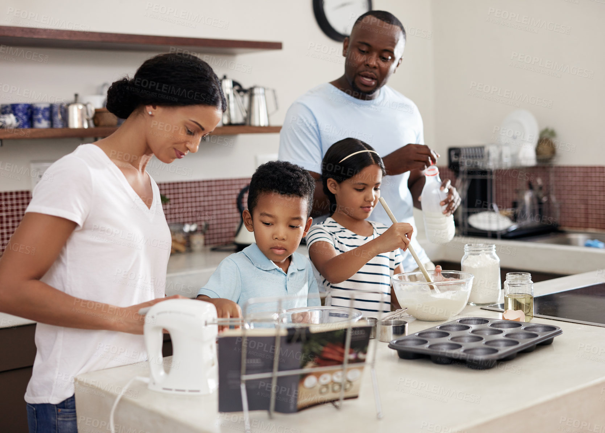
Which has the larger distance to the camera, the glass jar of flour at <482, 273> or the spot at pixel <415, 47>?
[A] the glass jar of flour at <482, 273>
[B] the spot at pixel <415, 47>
B
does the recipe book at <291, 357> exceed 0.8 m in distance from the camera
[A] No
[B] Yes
B
